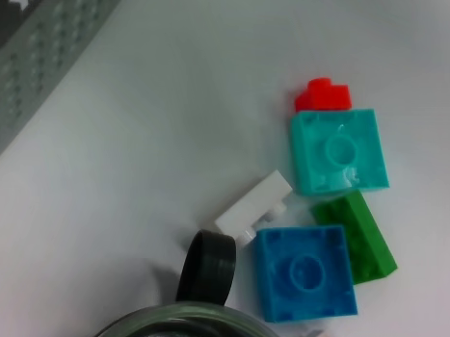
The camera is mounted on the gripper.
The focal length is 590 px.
### Is the blue block located at (304, 278) sitting left or right of the green block located at (373, 263) in the photo?
left

### Is the blue block located at (304, 278) too wide relative to a 0.5 inches gripper opening? (yes/no)
Yes.

